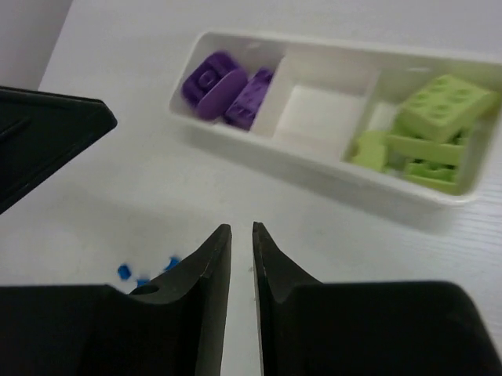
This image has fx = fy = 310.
### Operator question: is the yellow-green lego at pixel [450, 102] to the gripper's left in this view? Write 1 for yes and 0 for no.
0

### You're trying to reach the white tray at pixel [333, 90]. Move left or right?
right

### What's the sideways correction so the jaws line up with the small blue brick at pixel [124, 272]? Give it in cm.
14.5 to the left

### how far forward must the claw go to be level with the yellow-green lego at pixel [450, 102]
Give it in cm.
8.1

